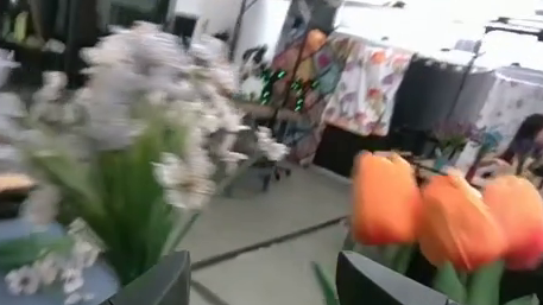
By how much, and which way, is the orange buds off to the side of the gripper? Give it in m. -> Something like 0.082 metres right.
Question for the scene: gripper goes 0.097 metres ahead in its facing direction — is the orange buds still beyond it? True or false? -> false
